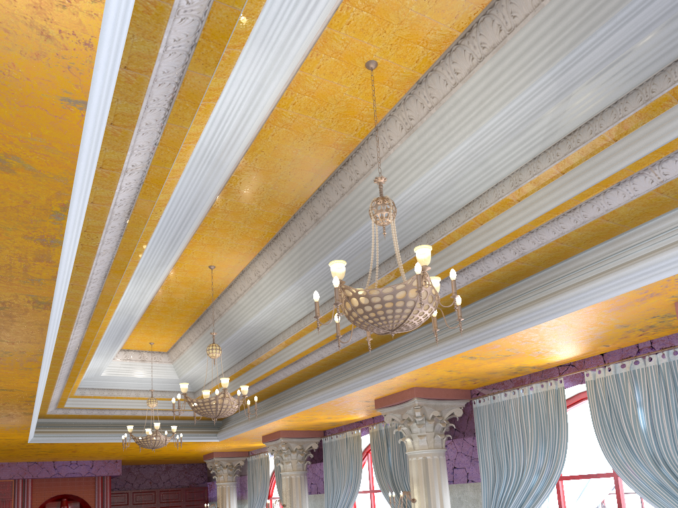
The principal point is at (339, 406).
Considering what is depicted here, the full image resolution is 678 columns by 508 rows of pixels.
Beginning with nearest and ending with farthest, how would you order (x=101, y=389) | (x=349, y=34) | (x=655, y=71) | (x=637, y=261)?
1. (x=655, y=71)
2. (x=349, y=34)
3. (x=637, y=261)
4. (x=101, y=389)

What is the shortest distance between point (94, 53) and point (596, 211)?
379cm

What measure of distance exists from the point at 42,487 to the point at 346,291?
1523 centimetres

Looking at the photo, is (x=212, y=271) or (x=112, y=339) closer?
(x=212, y=271)

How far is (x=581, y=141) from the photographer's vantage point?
13.1 ft

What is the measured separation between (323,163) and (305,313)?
262 cm

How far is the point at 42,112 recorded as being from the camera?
209 centimetres

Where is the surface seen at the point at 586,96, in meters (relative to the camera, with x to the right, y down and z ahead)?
(1.69, -2.11, 3.87)

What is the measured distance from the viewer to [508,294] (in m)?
5.88

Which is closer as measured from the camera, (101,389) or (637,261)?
(637,261)

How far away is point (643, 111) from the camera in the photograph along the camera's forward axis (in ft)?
12.0

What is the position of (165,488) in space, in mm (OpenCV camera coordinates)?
(-5980, 2841, 19583)

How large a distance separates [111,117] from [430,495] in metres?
6.51

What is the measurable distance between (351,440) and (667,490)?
251 inches

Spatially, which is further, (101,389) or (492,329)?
(101,389)

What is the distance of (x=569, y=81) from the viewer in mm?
3820

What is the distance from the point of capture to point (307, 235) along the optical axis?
641 centimetres

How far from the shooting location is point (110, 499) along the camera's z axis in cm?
1683

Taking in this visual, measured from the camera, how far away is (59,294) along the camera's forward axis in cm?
391

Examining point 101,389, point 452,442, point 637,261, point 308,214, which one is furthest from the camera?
point 101,389

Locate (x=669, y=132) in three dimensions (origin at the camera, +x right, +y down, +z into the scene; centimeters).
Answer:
(211, -176, 363)

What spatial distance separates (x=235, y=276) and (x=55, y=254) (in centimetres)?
490

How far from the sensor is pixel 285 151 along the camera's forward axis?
17.1ft
